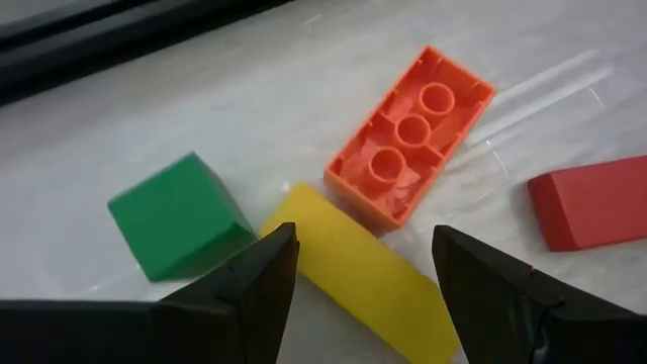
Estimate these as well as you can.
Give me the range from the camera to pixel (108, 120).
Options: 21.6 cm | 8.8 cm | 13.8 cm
13.8 cm
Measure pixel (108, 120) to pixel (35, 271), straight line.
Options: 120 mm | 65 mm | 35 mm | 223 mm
65 mm
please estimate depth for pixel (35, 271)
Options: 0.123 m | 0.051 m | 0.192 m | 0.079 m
0.123 m
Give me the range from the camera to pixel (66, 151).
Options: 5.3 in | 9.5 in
5.3 in
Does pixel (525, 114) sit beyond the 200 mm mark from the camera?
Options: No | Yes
No
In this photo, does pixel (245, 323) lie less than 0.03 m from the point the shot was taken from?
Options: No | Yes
No
